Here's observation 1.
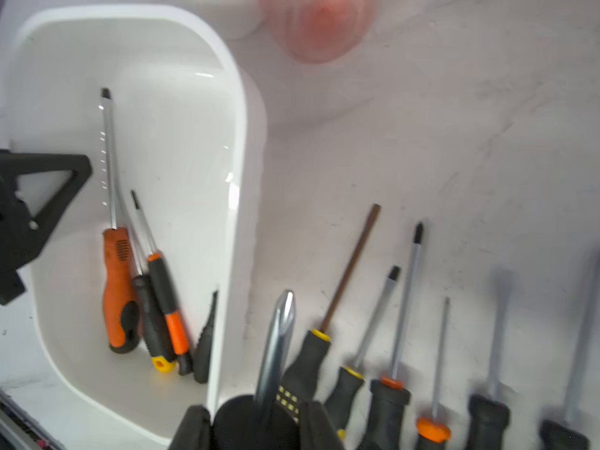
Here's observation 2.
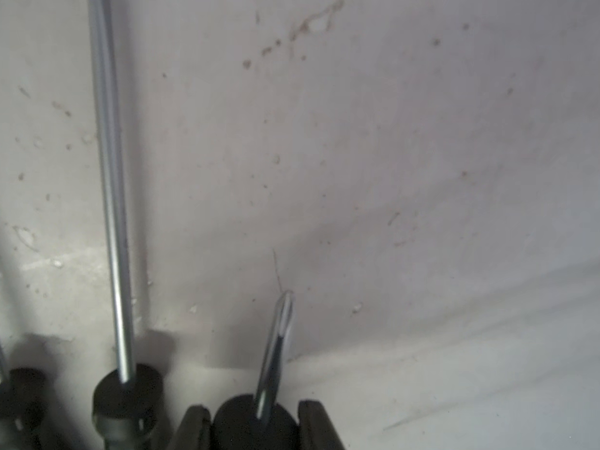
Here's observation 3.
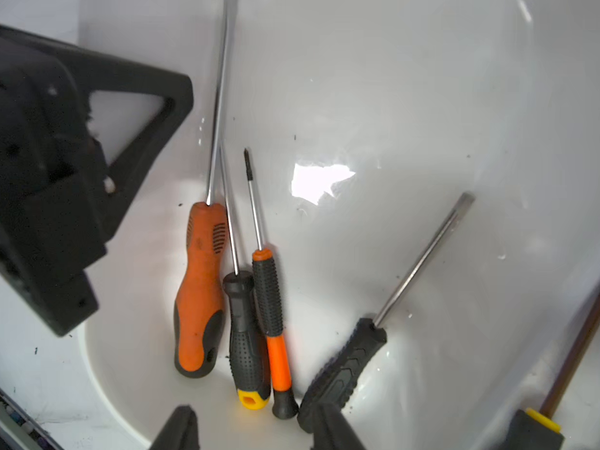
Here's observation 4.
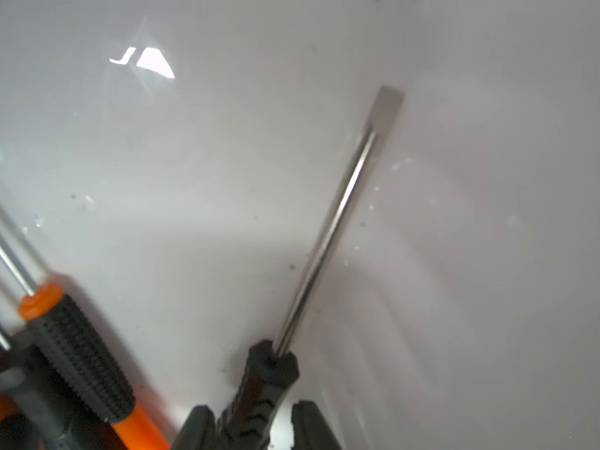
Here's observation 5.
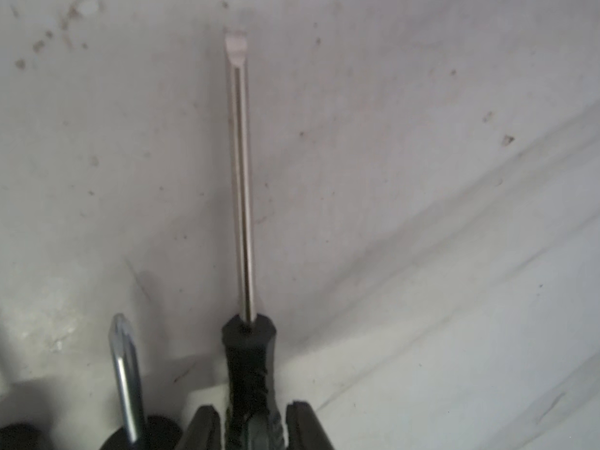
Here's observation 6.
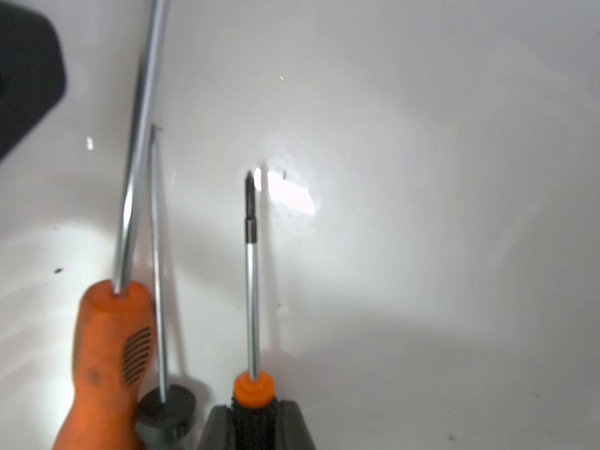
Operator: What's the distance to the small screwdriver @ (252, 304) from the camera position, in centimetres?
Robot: 8.9
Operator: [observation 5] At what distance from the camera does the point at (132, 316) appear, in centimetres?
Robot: 8.5
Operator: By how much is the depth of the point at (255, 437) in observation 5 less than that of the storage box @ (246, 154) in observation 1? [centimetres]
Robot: 6.8
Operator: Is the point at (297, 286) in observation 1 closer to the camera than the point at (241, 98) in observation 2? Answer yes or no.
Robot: no
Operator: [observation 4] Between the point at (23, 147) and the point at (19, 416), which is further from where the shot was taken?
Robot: point at (19, 416)
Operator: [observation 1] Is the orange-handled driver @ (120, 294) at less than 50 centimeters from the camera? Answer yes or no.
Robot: yes
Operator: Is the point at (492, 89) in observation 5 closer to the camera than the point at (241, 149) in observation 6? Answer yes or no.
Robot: no
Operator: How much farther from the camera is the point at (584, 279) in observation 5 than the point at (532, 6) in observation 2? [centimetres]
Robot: 7.0
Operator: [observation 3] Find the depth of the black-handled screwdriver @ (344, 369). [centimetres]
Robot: 17.8
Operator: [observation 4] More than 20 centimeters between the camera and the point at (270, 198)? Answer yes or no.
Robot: no
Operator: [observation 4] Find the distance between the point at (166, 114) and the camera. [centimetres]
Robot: 7.6
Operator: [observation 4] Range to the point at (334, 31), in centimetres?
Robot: 7.3
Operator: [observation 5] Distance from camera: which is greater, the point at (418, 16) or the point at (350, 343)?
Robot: point at (350, 343)
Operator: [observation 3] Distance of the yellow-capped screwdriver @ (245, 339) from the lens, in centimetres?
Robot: 18.2
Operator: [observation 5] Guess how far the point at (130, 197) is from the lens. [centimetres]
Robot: 7.6
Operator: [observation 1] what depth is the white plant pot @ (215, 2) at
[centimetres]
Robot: 27.2
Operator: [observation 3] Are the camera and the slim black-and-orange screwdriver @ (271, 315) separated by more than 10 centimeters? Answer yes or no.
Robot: yes
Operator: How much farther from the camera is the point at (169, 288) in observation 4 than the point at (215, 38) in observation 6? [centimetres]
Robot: 2.1
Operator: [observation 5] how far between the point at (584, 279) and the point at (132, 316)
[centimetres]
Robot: 18.0
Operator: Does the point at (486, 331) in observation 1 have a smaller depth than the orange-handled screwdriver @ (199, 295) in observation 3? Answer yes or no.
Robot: no
